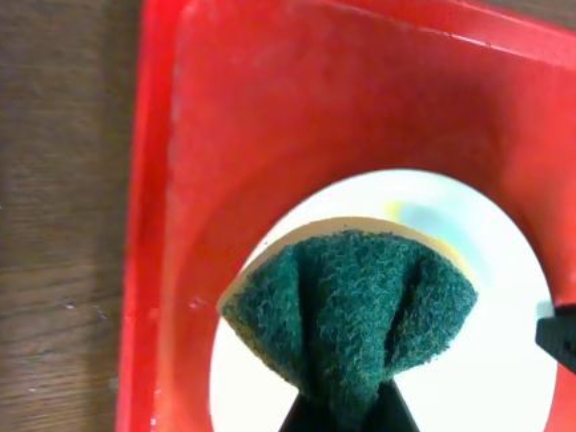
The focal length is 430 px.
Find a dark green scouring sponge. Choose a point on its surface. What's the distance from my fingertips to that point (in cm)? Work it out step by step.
Where the fingertips would meet: pixel (349, 382), depth ≈ 9.5 cm
Dark green scouring sponge: pixel (353, 309), depth ≈ 8.0 cm
Forward = object depth − fingertip depth = 8.0 − 9.5 = -1.5 cm
Right of the fingertips ≈ 0.1 cm
Down from the fingertips ≈ -1.9 cm
Straight-line distance = √(forward² + right² + down²) = √((-1.5)² + 0.1² + (-1.9)²) = 2.4 cm
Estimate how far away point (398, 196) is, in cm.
22.5
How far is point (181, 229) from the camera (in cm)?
19.1
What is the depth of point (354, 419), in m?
0.07
